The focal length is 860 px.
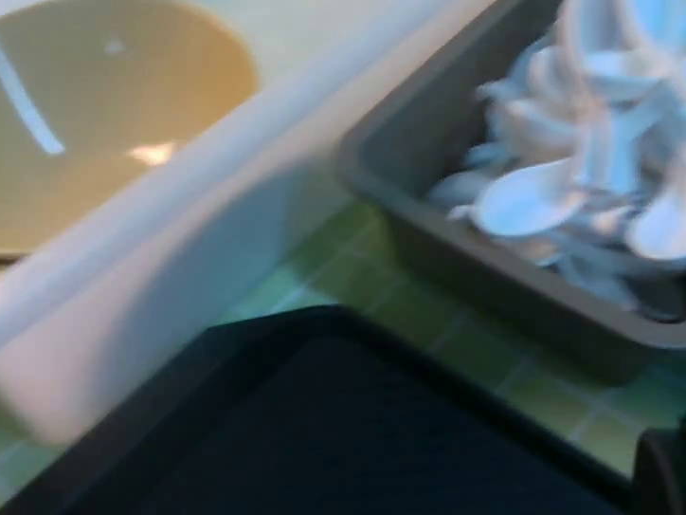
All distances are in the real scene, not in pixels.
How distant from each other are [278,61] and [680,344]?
387 millimetres

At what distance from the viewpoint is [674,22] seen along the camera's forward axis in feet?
1.463

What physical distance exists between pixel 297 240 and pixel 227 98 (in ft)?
0.302

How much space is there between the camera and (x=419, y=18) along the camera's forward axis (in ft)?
1.472

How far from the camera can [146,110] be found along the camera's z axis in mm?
536

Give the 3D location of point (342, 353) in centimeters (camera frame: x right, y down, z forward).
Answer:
(0.0, 5.2, 46.8)

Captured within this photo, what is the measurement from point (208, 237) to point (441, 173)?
157mm

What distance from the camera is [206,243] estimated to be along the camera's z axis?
0.429 m

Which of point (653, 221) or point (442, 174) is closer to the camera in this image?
point (653, 221)

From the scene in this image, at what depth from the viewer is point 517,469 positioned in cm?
41.4

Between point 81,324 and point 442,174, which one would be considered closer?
point 81,324

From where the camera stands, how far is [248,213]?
1.453ft

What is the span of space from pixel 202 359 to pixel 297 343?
54 mm

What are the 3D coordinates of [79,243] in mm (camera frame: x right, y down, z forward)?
(-109, -6, 358)

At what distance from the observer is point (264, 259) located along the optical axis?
48.9 cm

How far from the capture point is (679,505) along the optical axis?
0.097 meters

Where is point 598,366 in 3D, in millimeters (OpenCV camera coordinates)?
(128, 55, 428)

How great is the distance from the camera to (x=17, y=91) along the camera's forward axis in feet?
1.735

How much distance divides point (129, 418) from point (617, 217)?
0.839 ft

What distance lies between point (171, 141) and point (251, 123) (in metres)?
0.148
